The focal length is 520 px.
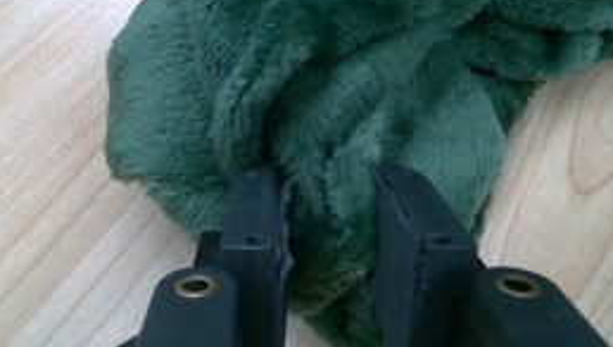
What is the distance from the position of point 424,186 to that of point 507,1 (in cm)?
7.6

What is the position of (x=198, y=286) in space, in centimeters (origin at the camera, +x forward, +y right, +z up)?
(7.2, -1.5, -1.6)

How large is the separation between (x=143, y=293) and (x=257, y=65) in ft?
0.268

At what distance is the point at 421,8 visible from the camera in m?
0.097

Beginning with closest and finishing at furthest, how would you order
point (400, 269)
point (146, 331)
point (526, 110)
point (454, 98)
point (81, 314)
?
point (146, 331)
point (400, 269)
point (454, 98)
point (81, 314)
point (526, 110)

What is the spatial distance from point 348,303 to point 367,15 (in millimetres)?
54

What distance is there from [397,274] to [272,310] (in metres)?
0.021

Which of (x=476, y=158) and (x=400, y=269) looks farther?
(x=476, y=158)

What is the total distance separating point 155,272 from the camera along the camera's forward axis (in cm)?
14.3

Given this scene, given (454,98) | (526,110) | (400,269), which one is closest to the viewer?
(400,269)

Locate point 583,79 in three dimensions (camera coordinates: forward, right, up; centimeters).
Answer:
(16.5, 8.5, 2.9)

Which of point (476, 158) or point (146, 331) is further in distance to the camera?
point (476, 158)

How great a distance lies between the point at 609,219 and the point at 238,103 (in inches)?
4.38

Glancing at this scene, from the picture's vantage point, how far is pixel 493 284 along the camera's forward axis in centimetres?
7.3

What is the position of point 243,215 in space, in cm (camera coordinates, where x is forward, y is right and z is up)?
(8.3, -1.0, -0.7)

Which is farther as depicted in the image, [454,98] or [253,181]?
[454,98]

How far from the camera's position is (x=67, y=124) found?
0.166m

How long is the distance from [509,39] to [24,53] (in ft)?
0.532

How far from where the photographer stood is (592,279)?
0.138 metres

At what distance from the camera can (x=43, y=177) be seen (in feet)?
0.519

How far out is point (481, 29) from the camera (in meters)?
0.145

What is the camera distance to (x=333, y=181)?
0.310ft

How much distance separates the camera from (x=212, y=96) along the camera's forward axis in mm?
94
